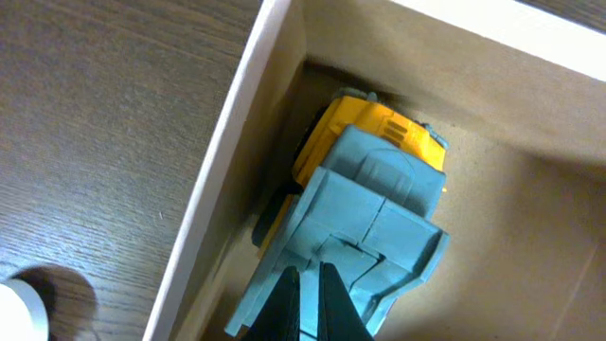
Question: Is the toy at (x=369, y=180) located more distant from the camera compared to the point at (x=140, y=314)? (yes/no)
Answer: No.

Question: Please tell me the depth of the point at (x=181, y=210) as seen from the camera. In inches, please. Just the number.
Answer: 6.8

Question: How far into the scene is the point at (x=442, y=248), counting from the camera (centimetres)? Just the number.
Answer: 9.3

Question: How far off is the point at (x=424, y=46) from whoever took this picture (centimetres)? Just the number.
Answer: 8.7

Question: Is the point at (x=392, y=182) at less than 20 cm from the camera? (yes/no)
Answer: Yes.

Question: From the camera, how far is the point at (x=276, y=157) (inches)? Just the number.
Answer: 6.6

